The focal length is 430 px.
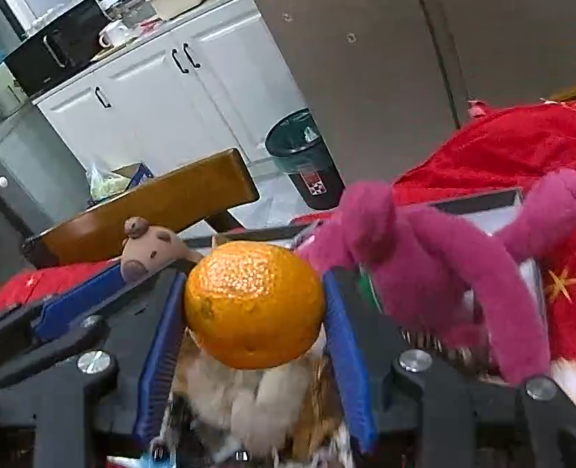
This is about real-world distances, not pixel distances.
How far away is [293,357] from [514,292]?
0.409ft

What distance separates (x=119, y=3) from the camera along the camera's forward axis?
1.622 metres

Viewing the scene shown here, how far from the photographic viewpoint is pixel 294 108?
1.635 metres

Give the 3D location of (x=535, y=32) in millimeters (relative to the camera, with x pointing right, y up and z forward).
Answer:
(631, 470, 864)

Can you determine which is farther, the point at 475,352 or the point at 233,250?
the point at 475,352

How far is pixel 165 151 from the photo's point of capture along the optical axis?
74.45 inches

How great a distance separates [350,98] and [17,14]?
6.112 ft

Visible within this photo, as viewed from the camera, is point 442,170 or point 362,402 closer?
point 362,402

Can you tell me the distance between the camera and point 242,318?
10.5 cm

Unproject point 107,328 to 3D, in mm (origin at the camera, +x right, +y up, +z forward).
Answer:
(-57, -32, 128)

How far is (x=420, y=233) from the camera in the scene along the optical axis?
0.709ft

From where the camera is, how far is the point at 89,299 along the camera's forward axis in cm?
16.9

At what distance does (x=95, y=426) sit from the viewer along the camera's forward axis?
6.6 centimetres

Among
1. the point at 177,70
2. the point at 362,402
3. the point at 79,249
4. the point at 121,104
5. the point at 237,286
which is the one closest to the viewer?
the point at 362,402

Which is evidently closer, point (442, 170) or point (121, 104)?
point (442, 170)

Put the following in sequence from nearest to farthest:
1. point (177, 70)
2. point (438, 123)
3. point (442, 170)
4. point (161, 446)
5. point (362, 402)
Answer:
point (362, 402)
point (161, 446)
point (442, 170)
point (438, 123)
point (177, 70)

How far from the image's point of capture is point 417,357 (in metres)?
0.084

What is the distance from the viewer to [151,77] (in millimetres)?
1604

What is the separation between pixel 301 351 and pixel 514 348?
122 millimetres

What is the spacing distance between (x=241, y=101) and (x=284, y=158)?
1.225 ft

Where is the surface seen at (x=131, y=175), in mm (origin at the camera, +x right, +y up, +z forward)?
(-733, 260, 1924)

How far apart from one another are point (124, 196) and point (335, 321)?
0.579 metres

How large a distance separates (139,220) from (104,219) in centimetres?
52.2
